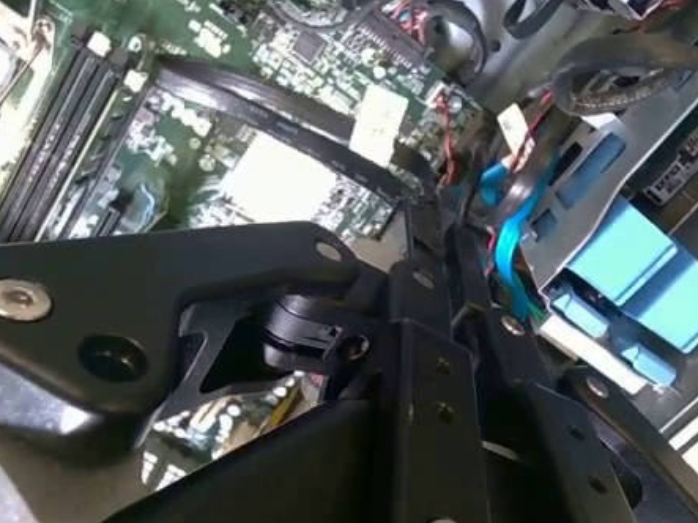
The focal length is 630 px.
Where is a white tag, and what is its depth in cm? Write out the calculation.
Position in the image: (382, 112)
Endpoints: (367, 157), (389, 91)
Apparent size = sqrt((389 - 367)**2 + (157 - 91)**2) = 70 px
Real size ~ 2.2 cm
Distance from the camera = focal length * real size / apparent size = 630 * 2.2 / 70 = 19.8 cm
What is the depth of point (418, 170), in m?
0.190
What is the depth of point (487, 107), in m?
0.312
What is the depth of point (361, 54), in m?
0.293
